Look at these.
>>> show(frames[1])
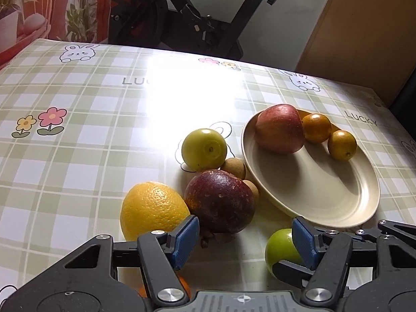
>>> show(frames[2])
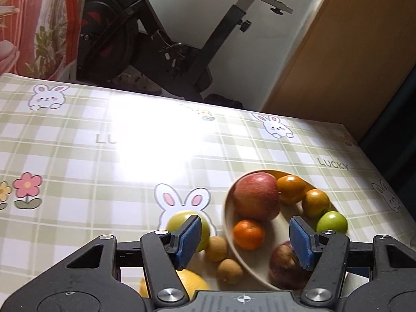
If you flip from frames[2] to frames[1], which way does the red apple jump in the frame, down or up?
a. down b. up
b.
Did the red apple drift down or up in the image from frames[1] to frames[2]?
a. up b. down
b.
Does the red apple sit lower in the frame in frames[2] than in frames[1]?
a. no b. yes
b.
